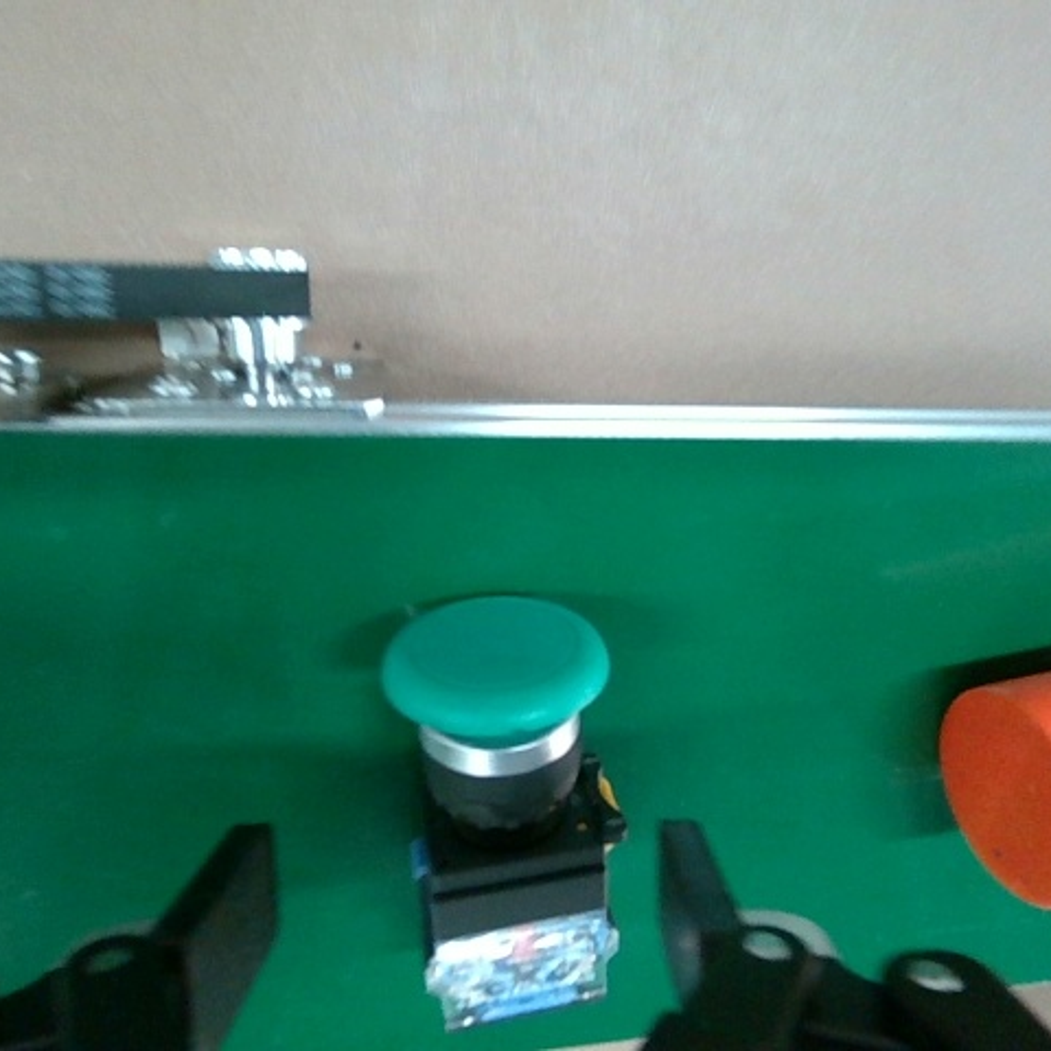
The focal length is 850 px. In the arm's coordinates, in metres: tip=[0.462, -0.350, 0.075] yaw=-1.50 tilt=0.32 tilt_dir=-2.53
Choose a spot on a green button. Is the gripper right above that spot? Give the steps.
Green button: pixel (495, 682)
Where the gripper would land: (468, 855)
Gap right in the picture ≈ 0.007 m
Gap up in the picture ≈ 0.041 m
Picture right, in the arm's axes = (cos(yaw), sin(yaw)) = (cos(-1.50), sin(-1.50)) = (0.071, -0.997)
Picture up, in the arm's axes = (-sin(yaw), cos(yaw)) = (0.997, 0.071)
Move = gap right · picture right + gap up · picture up = 0.007 · (0.071, -0.997) + 0.041 · (0.997, 0.071) = (0.041, -0.004) m
Goal = tip + move = (0.462, -0.350) + (0.041, -0.004) = (0.503, -0.354) m
Length of the move = √(0.041² + (-0.004)²) = 0.041 m
Lined up (within 0.02 m)? 0.041 ≥ 0.02, so no
